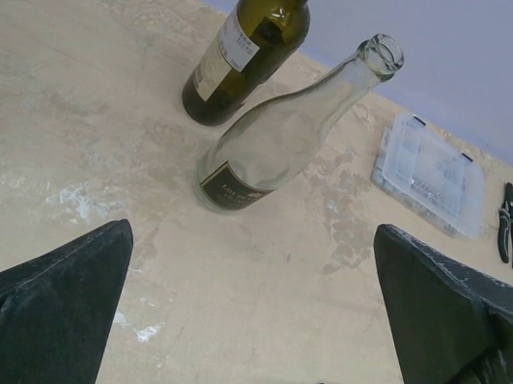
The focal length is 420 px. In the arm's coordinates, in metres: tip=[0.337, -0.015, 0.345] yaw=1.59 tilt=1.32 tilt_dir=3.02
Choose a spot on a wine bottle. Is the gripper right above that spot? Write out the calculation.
Wine bottle: pixel (263, 33)
Going straight down, the gripper lands at: (105, 314)
Gap right in the picture ≈ 0.073 m
Gap up in the picture ≈ 0.236 m
Picture right, in the arm's axes = (cos(yaw), sin(yaw)) = (cos(1.59), sin(1.59)) = (-0.019, 1.000)
Picture up, in the arm's axes = (-sin(yaw), cos(yaw)) = (-1.000, -0.019)
Move = gap right × picture right + gap up × picture up = 0.073 × (-0.019, 1.000) + 0.236 × (-1.000, -0.019) = (-0.237, 0.069) m
Target = tip + move = (0.337, -0.015) + (-0.237, 0.069) = (0.100, 0.054) m
Distance to move = √((-0.237)² + 0.069²) = 0.247 m
Lined up (within 0.02 m)? 0.247 ≥ 0.02, so no
